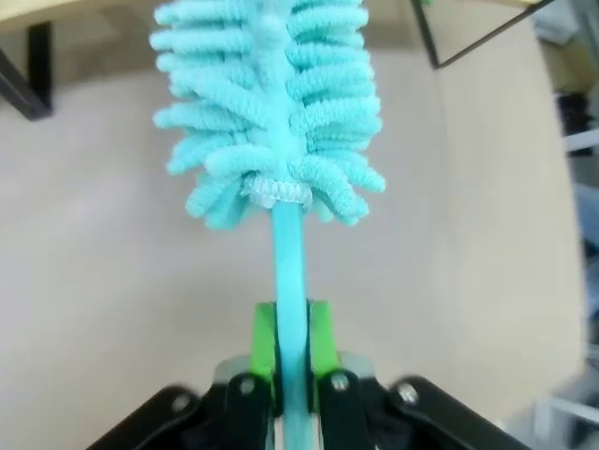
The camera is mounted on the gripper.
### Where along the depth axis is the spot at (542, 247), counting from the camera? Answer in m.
The spot at (542, 247) sits about 0.465 m away.

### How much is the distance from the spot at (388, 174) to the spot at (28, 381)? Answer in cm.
About 39.2 cm, straight-line.

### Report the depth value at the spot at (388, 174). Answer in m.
Roughly 0.398 m.

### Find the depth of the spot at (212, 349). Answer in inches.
13.5 in from the camera.

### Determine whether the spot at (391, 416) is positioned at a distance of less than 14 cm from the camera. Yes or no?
yes

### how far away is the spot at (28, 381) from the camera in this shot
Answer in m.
That's 0.292 m.

